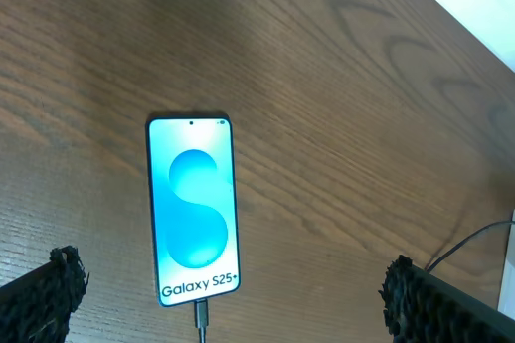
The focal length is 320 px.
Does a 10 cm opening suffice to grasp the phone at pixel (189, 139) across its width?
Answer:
Yes.
